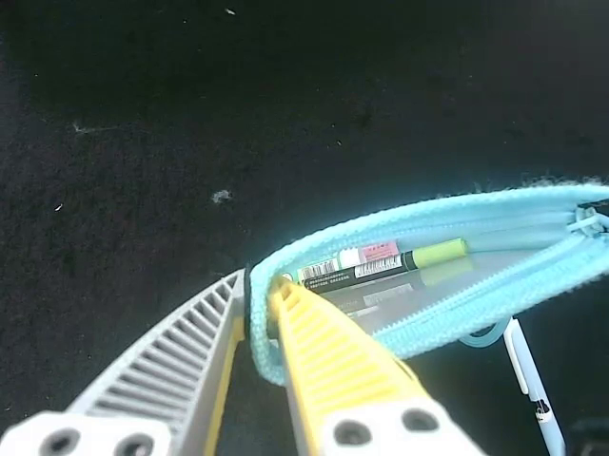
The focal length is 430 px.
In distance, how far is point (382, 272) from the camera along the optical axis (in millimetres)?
176

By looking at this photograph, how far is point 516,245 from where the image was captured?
0.172m

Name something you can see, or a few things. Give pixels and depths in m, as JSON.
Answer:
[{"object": "pouch", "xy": [456, 237], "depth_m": 0.176}, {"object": "yellow-green cap", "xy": [440, 253], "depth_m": 0.176}]

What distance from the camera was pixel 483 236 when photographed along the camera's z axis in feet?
0.573

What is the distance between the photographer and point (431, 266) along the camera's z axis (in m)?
0.177

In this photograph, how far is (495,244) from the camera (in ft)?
0.572

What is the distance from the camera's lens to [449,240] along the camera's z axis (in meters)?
0.176
